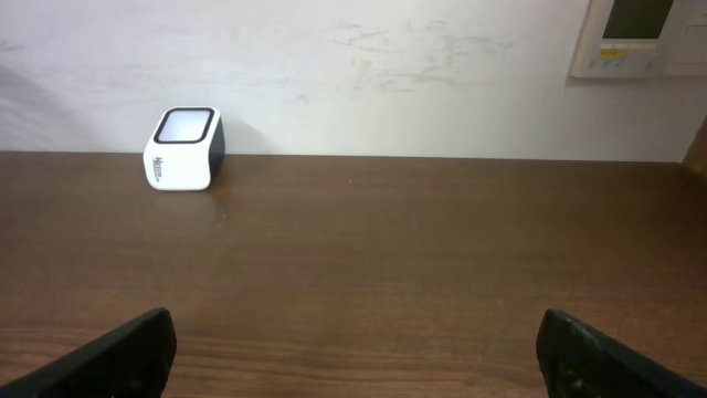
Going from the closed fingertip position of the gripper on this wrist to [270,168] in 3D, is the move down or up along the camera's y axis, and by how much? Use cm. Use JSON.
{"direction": "up", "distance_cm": 8.2}

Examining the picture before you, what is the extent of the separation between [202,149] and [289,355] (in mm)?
323

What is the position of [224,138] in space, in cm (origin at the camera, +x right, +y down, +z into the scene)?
(-21.9, -10.3, 62.5)

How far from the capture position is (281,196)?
506mm

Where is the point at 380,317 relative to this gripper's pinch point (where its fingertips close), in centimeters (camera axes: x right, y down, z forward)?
(2.7, 7.1, 22.2)

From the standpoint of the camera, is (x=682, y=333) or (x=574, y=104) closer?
(x=682, y=333)

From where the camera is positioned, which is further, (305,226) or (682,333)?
(305,226)

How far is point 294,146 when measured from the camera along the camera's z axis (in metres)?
0.629

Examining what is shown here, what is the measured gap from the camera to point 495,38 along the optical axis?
530mm

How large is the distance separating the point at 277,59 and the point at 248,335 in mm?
421

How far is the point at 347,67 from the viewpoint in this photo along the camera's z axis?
0.561 meters

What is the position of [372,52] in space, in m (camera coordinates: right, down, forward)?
(0.035, -0.222, 0.548)

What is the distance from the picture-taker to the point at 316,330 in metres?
0.304

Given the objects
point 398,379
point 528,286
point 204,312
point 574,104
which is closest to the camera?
point 398,379

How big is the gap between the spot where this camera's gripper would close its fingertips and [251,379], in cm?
21.0

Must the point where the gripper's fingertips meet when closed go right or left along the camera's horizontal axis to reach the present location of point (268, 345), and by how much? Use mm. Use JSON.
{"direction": "left", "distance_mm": 66}

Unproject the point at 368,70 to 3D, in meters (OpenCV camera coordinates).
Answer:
(0.028, -0.200, 0.561)

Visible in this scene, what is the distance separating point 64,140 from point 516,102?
78.4cm

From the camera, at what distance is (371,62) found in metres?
0.555

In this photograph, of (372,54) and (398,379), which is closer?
(398,379)

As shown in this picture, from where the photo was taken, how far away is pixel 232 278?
0.360m

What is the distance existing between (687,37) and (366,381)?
64.7cm

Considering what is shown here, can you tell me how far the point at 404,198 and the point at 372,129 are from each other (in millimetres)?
162

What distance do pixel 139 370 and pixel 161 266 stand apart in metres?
0.327

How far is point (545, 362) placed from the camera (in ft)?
0.295

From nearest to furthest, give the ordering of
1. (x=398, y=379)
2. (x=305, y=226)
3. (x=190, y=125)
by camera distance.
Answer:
(x=398, y=379), (x=305, y=226), (x=190, y=125)

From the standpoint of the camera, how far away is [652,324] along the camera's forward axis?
1.026ft
